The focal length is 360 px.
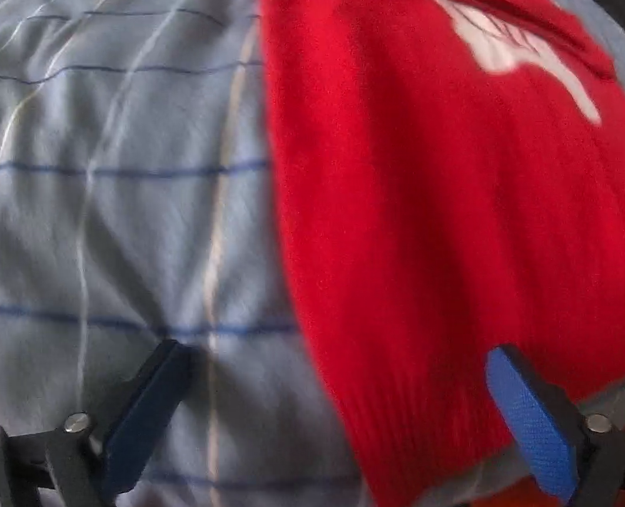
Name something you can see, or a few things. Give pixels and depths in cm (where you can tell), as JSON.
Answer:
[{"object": "grey-blue striped bedsheet", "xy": [65, 148]}, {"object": "red sweater", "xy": [465, 207], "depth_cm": 11.2}, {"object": "white design", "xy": [511, 37], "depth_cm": 17.7}]

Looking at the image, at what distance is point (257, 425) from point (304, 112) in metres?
0.099

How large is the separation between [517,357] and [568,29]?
378mm

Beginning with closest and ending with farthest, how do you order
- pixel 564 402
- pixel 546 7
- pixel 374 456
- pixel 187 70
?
pixel 564 402 → pixel 374 456 → pixel 187 70 → pixel 546 7

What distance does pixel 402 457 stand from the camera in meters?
0.089

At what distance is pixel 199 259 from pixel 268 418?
4.7 centimetres

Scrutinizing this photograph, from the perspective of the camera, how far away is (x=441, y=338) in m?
0.097

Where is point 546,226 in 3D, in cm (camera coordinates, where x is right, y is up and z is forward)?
(8.9, 1.0, 11.7)

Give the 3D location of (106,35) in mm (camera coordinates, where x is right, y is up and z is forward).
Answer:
(-100, 101, 128)

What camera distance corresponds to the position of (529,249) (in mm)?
111

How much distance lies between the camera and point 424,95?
12.5cm

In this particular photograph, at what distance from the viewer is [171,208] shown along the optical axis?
0.098m

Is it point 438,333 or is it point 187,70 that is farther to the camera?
point 187,70

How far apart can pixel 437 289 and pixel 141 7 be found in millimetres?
192

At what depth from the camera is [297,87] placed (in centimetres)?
12.2

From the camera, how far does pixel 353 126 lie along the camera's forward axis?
0.372 ft

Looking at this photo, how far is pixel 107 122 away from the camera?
105 mm

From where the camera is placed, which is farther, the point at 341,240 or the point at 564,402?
the point at 341,240
